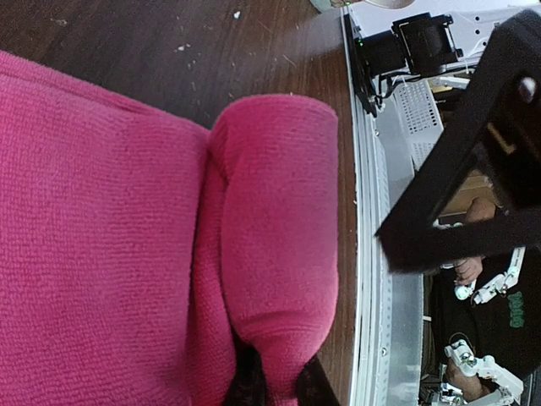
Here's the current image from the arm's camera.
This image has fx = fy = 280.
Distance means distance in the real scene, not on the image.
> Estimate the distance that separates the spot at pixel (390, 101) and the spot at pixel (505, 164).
0.590 m
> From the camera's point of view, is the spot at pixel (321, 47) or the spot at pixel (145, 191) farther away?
The spot at pixel (321, 47)
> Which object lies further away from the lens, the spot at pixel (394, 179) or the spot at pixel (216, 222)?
The spot at pixel (394, 179)
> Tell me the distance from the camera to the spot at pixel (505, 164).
0.101 m
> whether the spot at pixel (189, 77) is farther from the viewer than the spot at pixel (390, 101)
Nope
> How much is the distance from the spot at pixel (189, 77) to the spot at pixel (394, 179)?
0.403 m
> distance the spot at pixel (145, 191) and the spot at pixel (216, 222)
0.022 m
